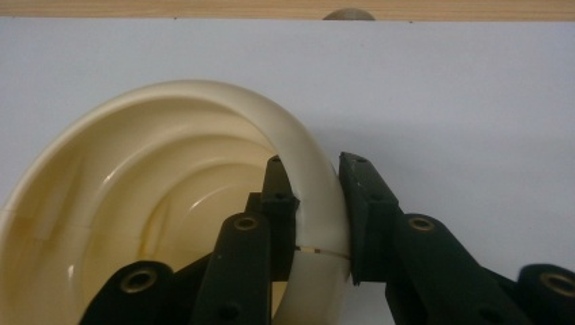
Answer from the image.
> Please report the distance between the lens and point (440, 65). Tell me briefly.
Point (440, 65) sits 7.8 inches from the camera.
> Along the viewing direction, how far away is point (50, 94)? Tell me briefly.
Point (50, 94) has a depth from the camera of 9.9 inches.
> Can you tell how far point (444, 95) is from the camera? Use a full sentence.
Seen from the camera, point (444, 95) lies at a depth of 7.4 inches.
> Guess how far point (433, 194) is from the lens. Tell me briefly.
Judging by eye, point (433, 194) is 6.5 inches from the camera.
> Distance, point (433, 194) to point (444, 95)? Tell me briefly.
Between point (433, 194) and point (444, 95), the distance is 2.7 inches.
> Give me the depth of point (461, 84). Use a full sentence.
The distance between the camera and point (461, 84) comes out to 7.5 inches.
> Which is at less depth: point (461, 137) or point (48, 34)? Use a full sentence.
Between point (461, 137) and point (48, 34), the one that comes first in depth is point (461, 137).
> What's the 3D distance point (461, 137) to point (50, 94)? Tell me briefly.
Between point (461, 137) and point (50, 94), the distance is 12.6 inches.
